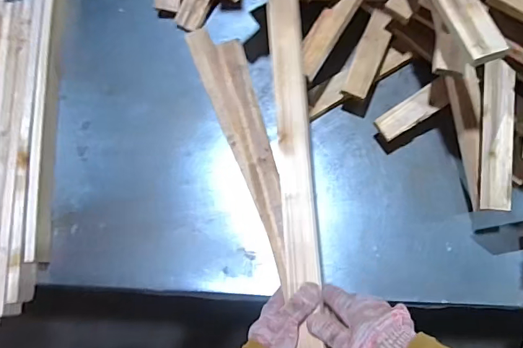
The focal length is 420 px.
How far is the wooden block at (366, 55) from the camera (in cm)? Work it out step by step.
Endpoints: (386, 13), (349, 98)
Real size ≈ 14.0 cm
Apparent size = √((386 - 349)² + (98 - 13)²) = 93 px
Distance from the camera = focal length × real size / apparent size = 420 × 14.0 / 93 = 63.2 cm
